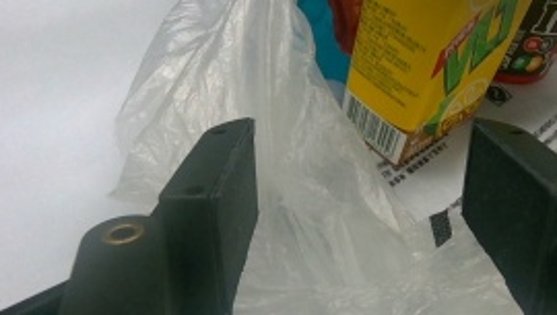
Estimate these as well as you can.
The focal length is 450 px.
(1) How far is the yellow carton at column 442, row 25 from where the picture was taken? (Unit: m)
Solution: 0.153 m
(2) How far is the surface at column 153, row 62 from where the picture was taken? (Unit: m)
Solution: 0.190 m
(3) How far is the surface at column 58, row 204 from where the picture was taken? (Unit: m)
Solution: 0.191 m
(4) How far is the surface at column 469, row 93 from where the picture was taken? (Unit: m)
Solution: 0.207 m
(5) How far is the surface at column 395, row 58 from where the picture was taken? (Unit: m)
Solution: 0.175 m
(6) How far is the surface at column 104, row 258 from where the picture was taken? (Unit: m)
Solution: 0.072 m
